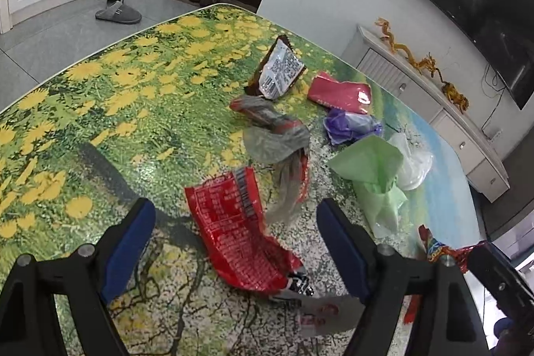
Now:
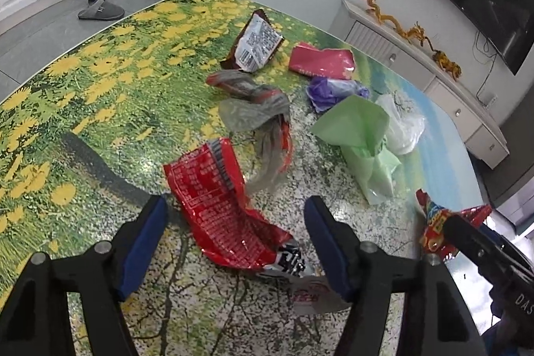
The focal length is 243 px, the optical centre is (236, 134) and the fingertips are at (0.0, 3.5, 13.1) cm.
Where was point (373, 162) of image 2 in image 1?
[383, 198]
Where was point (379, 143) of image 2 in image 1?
[390, 181]
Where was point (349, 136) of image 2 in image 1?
[363, 172]
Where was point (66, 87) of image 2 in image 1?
[86, 94]
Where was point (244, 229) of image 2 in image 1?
[257, 256]
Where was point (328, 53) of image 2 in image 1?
[347, 86]
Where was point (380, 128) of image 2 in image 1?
[392, 165]
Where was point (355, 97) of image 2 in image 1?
[372, 135]
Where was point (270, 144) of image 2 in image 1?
[288, 175]
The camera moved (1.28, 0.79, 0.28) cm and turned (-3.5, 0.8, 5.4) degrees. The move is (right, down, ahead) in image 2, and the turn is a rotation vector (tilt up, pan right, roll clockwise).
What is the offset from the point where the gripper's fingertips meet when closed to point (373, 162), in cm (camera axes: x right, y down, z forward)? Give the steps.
Same point in image 1: (383, 198)
Lens distortion: too large to triangulate
Depth by eye ≈ 15.0 cm
Right of the camera ≈ 9.6 cm
Down from the camera ≈ 1.9 cm
Offset = (right, down, depth) - fingertips = (9.6, 1.9, 15.0) - (0.0, 3.5, 13.1) = (9.6, -1.6, 1.9) cm
Between the fingers? no
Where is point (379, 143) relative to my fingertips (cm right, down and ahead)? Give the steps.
Same point in image 1: (390, 181)
Lens distortion: too large to triangulate
Depth by eye ≈ 14.6 cm
Right of the camera ≈ 9.8 cm
Down from the camera ≈ 0.6 cm
Offset = (right, down, depth) - fingertips = (9.8, 0.6, 14.6) - (0.0, 3.5, 13.1) = (9.8, -2.9, 1.5) cm
Between the fingers? no
